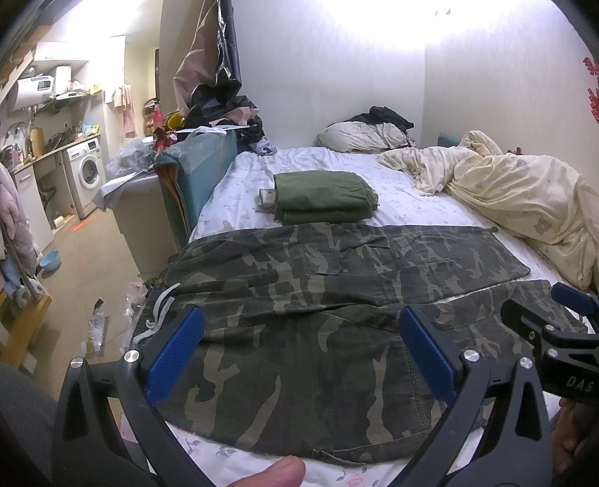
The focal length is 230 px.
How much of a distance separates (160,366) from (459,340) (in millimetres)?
399

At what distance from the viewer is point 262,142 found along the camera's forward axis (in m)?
1.335

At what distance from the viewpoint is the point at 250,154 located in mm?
1262

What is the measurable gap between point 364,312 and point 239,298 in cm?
20.0

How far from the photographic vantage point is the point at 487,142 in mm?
810

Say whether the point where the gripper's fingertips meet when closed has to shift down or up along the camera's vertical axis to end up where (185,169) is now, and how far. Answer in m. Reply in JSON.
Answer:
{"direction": "up", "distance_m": 0.199}

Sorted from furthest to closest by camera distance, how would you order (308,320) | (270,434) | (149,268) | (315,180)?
(149,268), (315,180), (308,320), (270,434)

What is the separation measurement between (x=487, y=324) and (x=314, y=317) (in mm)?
325

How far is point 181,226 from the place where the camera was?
0.526m

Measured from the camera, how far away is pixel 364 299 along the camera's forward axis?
0.368m

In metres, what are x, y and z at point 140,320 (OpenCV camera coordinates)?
(-0.281, 0.142, 0.317)

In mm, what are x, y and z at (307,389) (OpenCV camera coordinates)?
(8, 182, 240)

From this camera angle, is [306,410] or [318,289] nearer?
[306,410]

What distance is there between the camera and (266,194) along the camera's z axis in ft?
2.154

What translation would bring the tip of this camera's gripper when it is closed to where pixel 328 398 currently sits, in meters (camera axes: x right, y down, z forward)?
(0.035, 0.156, 0.100)

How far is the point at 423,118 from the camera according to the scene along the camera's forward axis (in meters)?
1.552

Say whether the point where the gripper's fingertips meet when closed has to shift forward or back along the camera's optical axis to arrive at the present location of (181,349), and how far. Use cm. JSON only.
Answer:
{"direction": "back", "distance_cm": 4.6}

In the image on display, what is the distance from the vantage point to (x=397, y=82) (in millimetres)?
1397

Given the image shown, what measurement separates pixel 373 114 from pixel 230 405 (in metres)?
1.762

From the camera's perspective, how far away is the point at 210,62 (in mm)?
948

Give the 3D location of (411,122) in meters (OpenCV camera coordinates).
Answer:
(0.919, -0.976, 1.571)

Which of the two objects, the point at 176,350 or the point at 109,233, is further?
the point at 109,233

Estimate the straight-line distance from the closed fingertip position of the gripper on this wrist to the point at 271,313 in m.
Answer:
0.202

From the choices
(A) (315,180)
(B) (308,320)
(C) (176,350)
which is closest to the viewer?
(C) (176,350)

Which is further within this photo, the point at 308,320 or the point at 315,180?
the point at 315,180

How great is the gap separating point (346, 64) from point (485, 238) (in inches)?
59.66

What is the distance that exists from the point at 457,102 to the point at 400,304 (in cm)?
158.5
